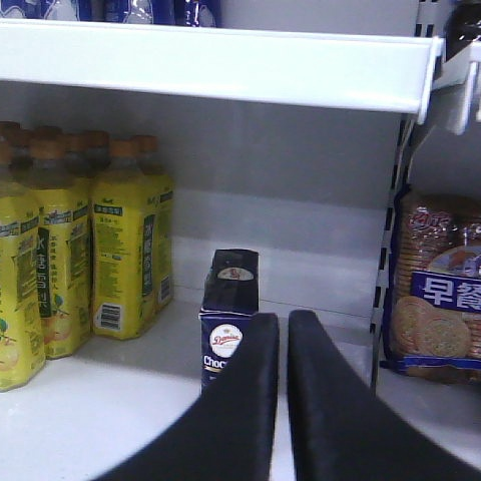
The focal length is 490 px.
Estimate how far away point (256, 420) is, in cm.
7.2
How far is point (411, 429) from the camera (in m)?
0.071
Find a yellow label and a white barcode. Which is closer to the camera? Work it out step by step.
Yellow label: at (1, 333), depth ≈ 42.8 cm
White barcode: at (110, 315), depth ≈ 54.0 cm
Compare the depths: 42.8 < 54.0
Closer: yellow label
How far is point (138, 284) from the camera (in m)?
0.542
